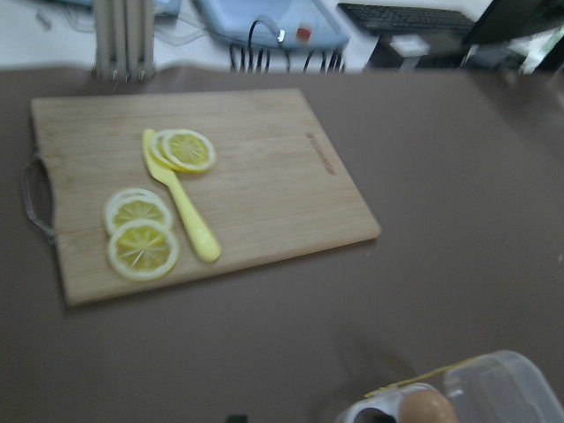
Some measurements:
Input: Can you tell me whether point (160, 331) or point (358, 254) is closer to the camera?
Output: point (160, 331)
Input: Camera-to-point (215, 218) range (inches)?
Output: 15.9 in
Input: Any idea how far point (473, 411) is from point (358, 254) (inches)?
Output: 6.9 in
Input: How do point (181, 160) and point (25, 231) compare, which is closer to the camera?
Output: point (25, 231)
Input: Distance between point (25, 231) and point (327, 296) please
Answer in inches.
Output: 11.1 in
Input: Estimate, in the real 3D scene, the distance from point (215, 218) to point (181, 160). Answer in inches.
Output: 2.7 in
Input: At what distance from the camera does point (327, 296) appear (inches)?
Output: 16.2 in
